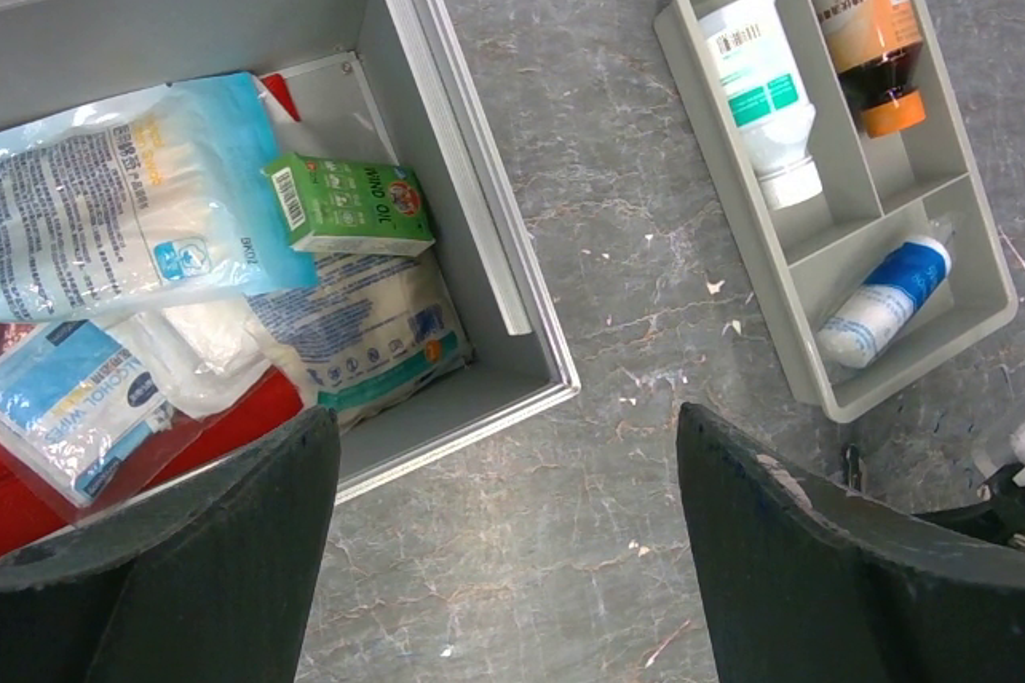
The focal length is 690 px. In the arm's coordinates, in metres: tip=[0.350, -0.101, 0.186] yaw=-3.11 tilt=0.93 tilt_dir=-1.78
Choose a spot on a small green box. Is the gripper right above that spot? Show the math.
Small green box: pixel (350, 203)
Going straight down, the gripper lands at: (406, 383)
Gap right in the image ≈ -0.023 m
Gap up in the image ≈ 0.070 m
Image right, in the arm's axes = (cos(yaw), sin(yaw)) = (cos(-3.11), sin(-3.11)) = (-1.000, -0.032)
Image up, in the arm's axes = (-sin(yaw), cos(yaw)) = (0.032, -1.000)
Move = gap right × image right + gap up × image up = -0.023 × (-1.000, -0.032) + 0.070 × (0.032, -1.000) = (0.025, -0.069) m
Goal = tip + move = (0.350, -0.101) + (0.025, -0.069) = (0.375, -0.170) m
Length of the move = √(0.025² + (-0.069)²) = 0.073 m
Lined up (within 0.02 m)? 0.073 ≥ 0.02, so no
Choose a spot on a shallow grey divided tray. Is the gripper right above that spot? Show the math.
Shallow grey divided tray: pixel (899, 179)
Going straight down, the gripper lands at: (406, 383)
Gap right in the image ≈ 0.294 m
Gap up in the image ≈ 0.109 m
Image right, in the arm's axes = (cos(yaw), sin(yaw)) = (cos(-3.11), sin(-3.11)) = (-1.000, -0.032)
Image up, in the arm's axes = (-sin(yaw), cos(yaw)) = (0.032, -1.000)
Move = gap right × image right + gap up × image up = 0.294 × (-1.000, -0.032) + 0.109 × (0.032, -1.000) = (-0.291, -0.118) m
Goal = tip + move = (0.350, -0.101) + (-0.291, -0.118) = (0.059, -0.219) m
Length of the move = √((-0.291)² + (-0.118)²) = 0.314 m
Lined up (within 0.02 m)? 0.314 ≥ 0.02, so no
